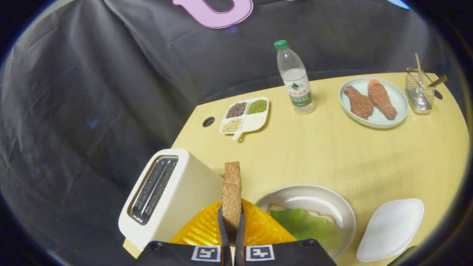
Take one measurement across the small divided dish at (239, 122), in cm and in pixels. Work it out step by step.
Real size ≈ 17.9 cm
Edges: (219, 129), (268, 105)
Apparent size = √((268 − 219)² + (129 − 105)²) = 55 px
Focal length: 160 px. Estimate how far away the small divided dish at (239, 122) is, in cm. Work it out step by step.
Distance = focal length × real size ÷ apparent size = 160 × 17.9 ÷ 55 = 52.1 cm
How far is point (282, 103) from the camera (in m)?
0.50
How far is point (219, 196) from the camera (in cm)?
30.8
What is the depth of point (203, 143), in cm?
54.9
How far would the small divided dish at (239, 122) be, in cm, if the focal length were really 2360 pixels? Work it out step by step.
Distance = focal length × real size ÷ apparent size = 2360 × 17.9 ÷ 55 = 768.1 cm
